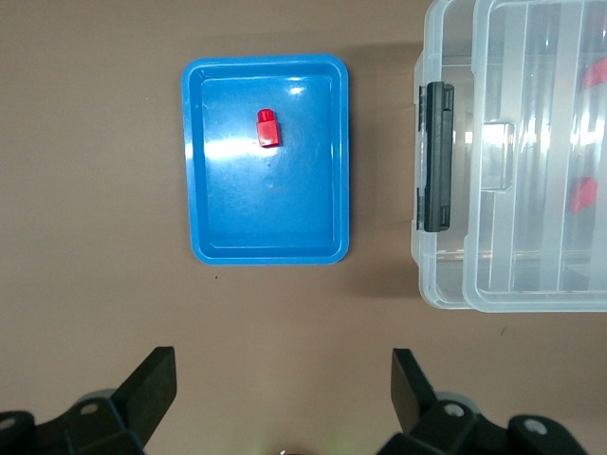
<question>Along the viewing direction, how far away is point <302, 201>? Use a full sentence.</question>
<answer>Point <302, 201> has a depth from the camera of 625 millimeters.</answer>
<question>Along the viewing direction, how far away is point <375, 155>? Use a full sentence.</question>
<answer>Point <375, 155> has a depth from the camera of 611 millimeters.</answer>
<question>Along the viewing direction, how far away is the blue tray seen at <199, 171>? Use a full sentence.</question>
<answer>The blue tray seen at <199, 171> has a depth from the camera of 609 millimeters.</answer>
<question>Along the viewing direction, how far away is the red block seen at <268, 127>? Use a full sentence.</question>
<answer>The red block seen at <268, 127> has a depth from the camera of 578 millimeters.</answer>
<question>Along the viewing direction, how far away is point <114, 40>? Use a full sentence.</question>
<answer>Point <114, 40> has a depth from the camera of 595 millimeters.</answer>
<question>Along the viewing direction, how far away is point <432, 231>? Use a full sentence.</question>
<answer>Point <432, 231> has a depth from the camera of 457 millimeters.</answer>
